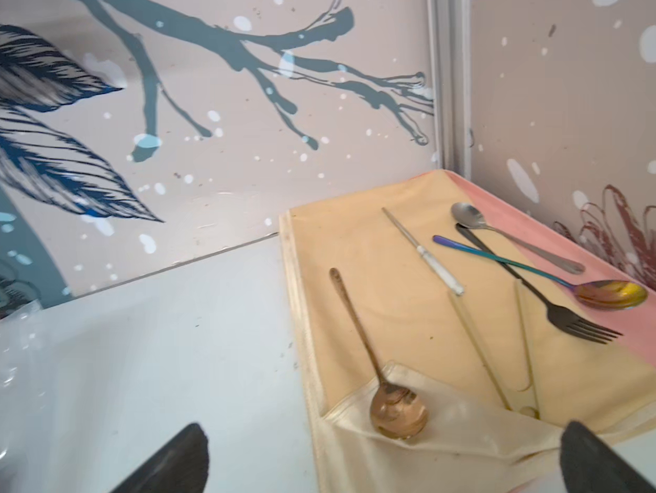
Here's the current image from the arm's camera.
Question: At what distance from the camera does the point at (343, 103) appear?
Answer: around 21.3in

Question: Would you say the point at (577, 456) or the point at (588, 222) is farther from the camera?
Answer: the point at (588, 222)

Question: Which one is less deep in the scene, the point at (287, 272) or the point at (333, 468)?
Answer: the point at (333, 468)

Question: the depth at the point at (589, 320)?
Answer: around 10.7in

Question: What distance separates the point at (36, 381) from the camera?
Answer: around 15.1in

